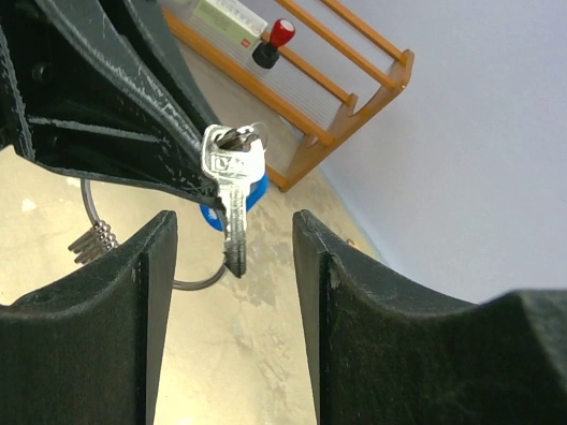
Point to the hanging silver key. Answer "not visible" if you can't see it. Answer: (233, 178)
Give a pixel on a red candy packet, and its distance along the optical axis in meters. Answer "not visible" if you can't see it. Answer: not visible
